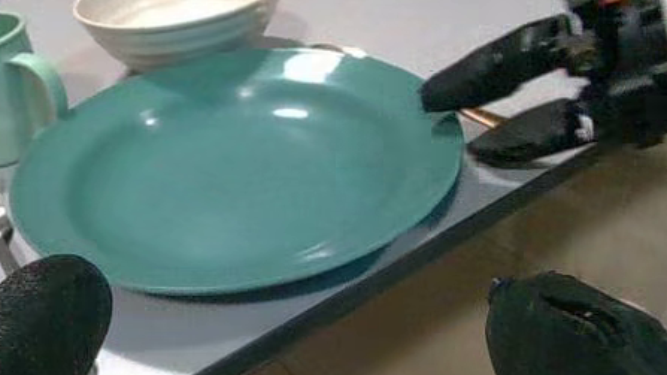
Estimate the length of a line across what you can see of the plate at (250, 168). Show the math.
Actual size ≈ 23.1 cm
Edge pixels: (15, 219), (459, 124)
Size in pixels = √((459 − 15)² + (219 − 124)²) = 454 px
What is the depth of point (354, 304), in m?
0.28
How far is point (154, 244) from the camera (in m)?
0.31
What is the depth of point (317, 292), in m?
0.27
